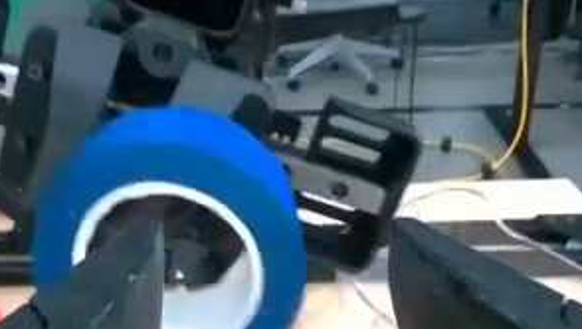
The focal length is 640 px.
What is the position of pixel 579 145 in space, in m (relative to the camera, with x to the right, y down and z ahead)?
(1.189, -0.083, 2.823)

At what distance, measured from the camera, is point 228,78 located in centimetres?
20.2

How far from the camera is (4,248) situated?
678 mm

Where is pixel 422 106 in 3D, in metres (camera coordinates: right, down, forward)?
(0.632, -0.289, 3.230)

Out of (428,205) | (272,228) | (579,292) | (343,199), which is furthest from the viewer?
(428,205)

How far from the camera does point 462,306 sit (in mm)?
83

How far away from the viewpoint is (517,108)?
2764 millimetres

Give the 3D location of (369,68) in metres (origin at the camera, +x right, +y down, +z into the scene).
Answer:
(0.424, -0.537, 3.638)

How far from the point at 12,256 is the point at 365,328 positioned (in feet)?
1.222

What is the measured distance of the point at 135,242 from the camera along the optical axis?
0.095 m

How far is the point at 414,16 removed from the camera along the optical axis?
119.2 centimetres

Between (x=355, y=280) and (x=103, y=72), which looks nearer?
(x=103, y=72)

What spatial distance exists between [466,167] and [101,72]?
8.536 feet

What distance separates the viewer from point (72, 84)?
189 mm

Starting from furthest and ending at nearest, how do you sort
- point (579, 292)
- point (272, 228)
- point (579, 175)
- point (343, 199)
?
point (579, 175) → point (579, 292) → point (343, 199) → point (272, 228)

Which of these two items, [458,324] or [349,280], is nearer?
[458,324]

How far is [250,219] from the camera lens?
0.140 meters

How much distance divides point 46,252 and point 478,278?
0.096 m

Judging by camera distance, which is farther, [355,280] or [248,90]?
[355,280]

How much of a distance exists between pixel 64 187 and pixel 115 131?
17 millimetres

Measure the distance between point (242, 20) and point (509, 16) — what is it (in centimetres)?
389.0

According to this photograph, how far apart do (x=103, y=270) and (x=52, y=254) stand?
64mm

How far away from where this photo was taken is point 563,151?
278.4 centimetres
